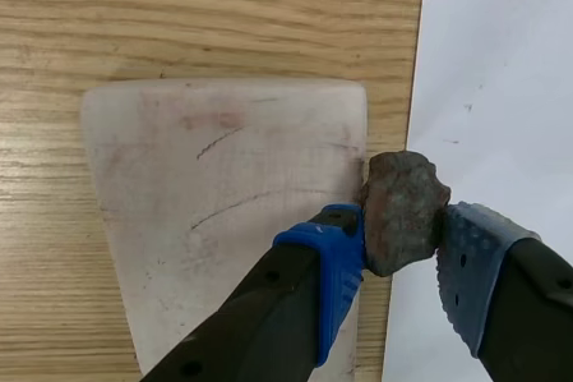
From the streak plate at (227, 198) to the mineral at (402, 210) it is 4 centimeters.
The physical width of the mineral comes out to 2 centimeters.
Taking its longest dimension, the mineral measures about 3 centimeters.
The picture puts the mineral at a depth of 13 centimeters.
